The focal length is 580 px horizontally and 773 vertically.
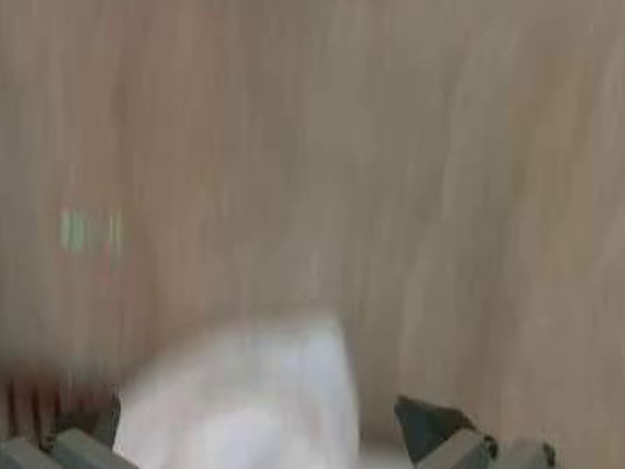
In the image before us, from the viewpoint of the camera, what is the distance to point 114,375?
348 mm

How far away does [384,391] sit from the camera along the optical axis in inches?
13.43

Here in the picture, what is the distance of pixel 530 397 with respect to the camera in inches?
13.39

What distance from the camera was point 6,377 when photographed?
1.161ft

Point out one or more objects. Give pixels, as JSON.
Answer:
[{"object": "towel", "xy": [242, 393]}]
